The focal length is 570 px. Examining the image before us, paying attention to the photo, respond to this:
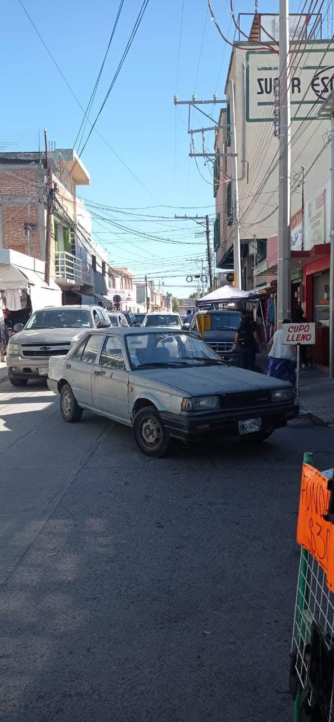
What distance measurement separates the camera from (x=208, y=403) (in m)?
6.30

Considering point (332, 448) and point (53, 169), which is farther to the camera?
point (53, 169)

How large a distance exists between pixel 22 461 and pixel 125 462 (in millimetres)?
1257

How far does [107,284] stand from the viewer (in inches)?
2076

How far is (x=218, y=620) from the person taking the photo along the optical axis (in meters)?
3.23

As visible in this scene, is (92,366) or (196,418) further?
(92,366)

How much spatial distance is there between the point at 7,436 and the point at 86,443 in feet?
4.57

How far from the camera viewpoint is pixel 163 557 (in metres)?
4.07

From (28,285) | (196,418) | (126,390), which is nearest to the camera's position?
(196,418)

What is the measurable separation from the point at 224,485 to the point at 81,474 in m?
1.57

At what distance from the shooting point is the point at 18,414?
9992 millimetres

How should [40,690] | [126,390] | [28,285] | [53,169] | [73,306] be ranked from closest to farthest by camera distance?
1. [40,690]
2. [126,390]
3. [73,306]
4. [28,285]
5. [53,169]

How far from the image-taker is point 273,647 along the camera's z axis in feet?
9.74

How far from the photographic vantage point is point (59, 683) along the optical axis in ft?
8.89

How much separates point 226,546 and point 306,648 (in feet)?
6.63

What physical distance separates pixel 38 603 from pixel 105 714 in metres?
1.12

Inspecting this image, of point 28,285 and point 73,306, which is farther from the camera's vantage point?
point 28,285

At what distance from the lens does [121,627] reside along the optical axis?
3174 millimetres

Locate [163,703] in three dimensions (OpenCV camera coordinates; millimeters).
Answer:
(-15, 1530, 2547)

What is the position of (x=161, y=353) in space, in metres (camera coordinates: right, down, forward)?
(-0.07, -0.10, 7.82)

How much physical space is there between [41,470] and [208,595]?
3.33 metres

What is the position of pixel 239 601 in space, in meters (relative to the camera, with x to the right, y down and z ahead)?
(0.44, 1.45, 3.44)

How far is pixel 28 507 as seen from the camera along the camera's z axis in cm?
519
